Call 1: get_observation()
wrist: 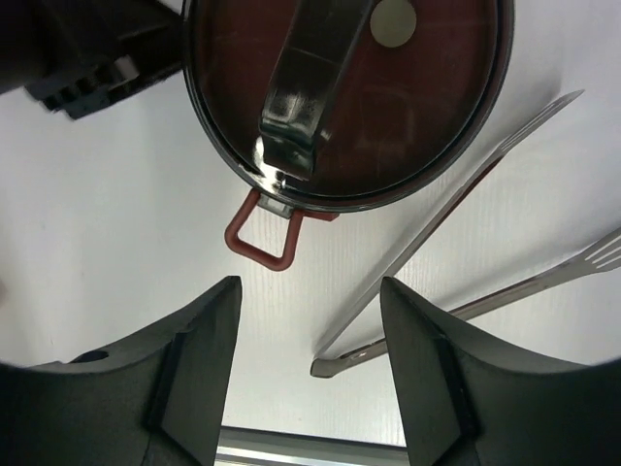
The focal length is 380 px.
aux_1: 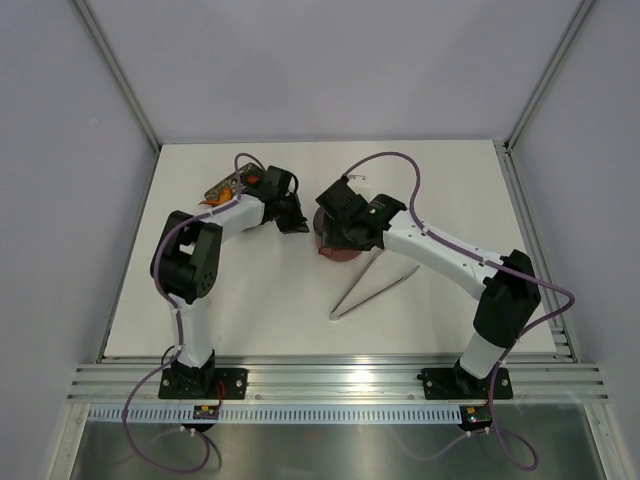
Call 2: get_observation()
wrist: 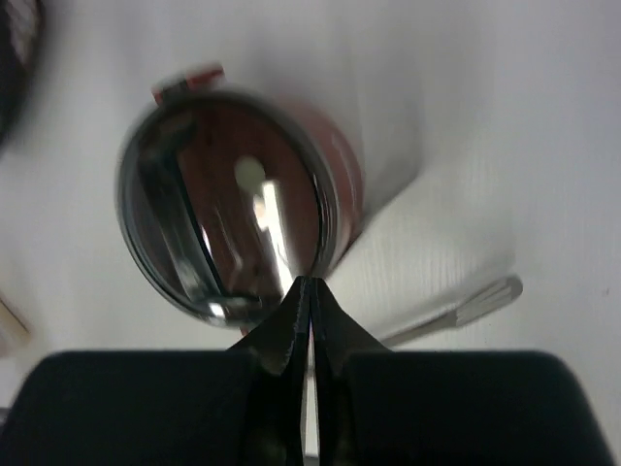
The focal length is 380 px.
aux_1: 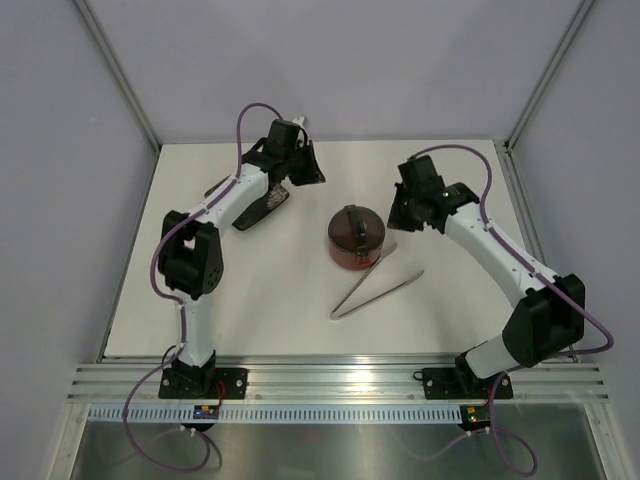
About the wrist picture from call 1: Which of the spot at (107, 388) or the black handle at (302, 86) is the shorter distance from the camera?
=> spot at (107, 388)
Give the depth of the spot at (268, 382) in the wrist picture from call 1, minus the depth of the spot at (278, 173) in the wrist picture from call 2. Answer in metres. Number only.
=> 0.149
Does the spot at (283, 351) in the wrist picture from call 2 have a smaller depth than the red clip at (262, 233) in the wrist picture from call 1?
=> Yes
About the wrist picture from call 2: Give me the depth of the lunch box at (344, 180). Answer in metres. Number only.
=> 0.231
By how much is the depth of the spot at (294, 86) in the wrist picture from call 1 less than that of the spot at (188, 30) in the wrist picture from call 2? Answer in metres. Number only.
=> 0.172
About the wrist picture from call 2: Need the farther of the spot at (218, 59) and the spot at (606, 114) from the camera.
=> spot at (218, 59)
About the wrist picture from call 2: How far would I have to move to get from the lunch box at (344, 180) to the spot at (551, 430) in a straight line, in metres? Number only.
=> 0.208
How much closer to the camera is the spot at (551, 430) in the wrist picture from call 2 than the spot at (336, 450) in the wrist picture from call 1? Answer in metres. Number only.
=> 0.326
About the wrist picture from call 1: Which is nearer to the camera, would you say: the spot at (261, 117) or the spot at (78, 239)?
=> spot at (261, 117)
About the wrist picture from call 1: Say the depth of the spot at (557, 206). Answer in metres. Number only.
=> 0.266
